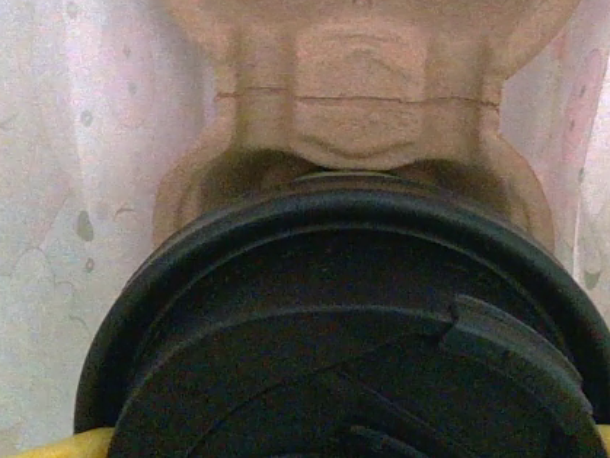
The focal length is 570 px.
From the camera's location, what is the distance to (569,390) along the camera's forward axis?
0.232 feet

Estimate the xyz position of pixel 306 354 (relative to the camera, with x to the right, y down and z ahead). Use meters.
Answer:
(0.000, 0.016, 0.072)

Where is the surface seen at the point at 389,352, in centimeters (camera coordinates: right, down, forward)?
(1.1, 1.6, 7.1)

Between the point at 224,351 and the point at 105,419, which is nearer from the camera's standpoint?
the point at 224,351

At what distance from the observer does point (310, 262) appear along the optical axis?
0.08m

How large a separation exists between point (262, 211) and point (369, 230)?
0.053 feet

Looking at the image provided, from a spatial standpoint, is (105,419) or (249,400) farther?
(105,419)

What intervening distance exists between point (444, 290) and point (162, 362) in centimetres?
3.8

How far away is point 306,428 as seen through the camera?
2.94 inches

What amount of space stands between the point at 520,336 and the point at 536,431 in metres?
0.01

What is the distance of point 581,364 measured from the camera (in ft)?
0.29

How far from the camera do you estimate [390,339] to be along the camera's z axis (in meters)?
0.07

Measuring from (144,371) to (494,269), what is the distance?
0.05m

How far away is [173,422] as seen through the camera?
0.08 meters

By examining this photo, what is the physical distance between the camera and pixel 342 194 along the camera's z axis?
0.09 metres

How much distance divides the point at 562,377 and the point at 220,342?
0.04m

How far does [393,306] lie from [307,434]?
0.02m

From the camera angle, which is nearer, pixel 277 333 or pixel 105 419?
pixel 277 333

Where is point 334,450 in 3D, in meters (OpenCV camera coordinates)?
(0.004, 0.029, 0.075)

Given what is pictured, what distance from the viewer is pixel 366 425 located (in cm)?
7.4

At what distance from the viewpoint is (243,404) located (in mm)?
75
